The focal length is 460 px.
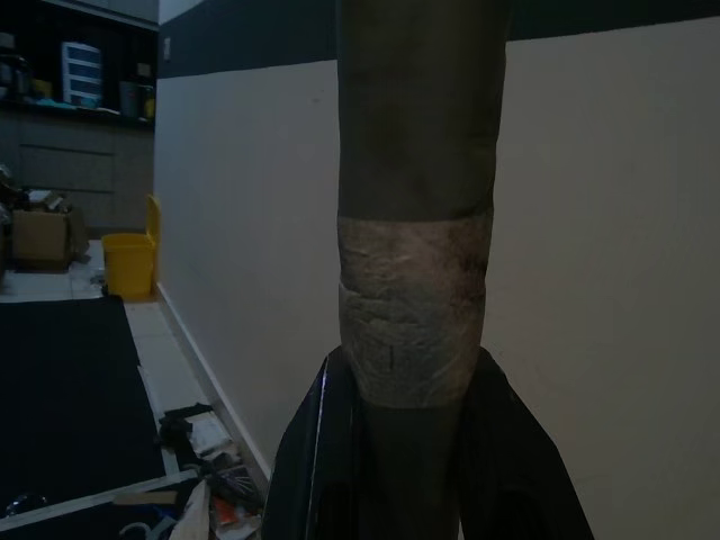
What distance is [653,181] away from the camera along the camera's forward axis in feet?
1.333

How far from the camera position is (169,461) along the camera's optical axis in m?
1.169

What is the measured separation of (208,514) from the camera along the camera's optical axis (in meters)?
0.993

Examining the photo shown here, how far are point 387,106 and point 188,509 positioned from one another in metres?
1.143

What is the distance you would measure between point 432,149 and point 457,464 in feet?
0.173

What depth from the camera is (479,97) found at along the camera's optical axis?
0.202 ft

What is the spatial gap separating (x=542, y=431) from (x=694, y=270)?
1.326 ft

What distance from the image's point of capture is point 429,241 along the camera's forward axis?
65 millimetres

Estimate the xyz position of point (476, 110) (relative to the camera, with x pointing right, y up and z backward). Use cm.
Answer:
(1.6, 2.1, -6.2)

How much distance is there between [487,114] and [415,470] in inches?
2.27

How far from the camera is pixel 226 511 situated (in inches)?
40.16

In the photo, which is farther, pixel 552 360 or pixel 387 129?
pixel 552 360

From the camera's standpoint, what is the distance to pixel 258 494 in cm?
105.7

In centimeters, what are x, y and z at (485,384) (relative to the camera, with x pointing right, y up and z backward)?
(2.1, -1.9, -7.5)

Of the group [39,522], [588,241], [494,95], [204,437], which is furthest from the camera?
[204,437]

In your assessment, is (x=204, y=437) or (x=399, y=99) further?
(x=204, y=437)

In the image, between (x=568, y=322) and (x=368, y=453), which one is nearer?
(x=368, y=453)

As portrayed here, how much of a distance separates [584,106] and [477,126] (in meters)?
0.466

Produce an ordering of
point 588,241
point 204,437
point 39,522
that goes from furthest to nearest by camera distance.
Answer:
point 204,437, point 39,522, point 588,241

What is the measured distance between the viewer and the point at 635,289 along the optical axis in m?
0.419

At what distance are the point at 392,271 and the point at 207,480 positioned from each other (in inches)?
45.61

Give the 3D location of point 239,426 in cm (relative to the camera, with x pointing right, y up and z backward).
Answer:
(-31.5, -42.4, -120.1)

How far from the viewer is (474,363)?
0.075 metres
